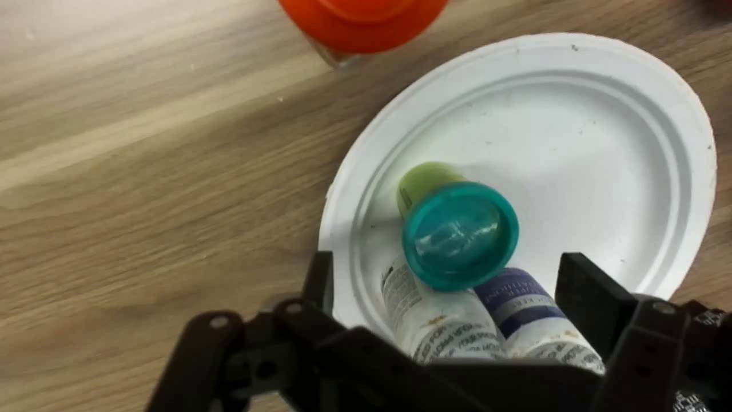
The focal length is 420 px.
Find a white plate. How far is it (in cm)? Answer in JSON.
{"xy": [568, 122], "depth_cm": 22.0}
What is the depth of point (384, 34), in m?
0.097
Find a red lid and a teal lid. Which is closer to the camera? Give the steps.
Red lid: pixel (359, 26), depth ~ 9.5 cm
Teal lid: pixel (461, 225), depth ~ 17.9 cm
Depths: 9.5 < 17.9
Answer: red lid
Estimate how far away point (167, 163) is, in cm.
21.0
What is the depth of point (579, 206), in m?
0.244
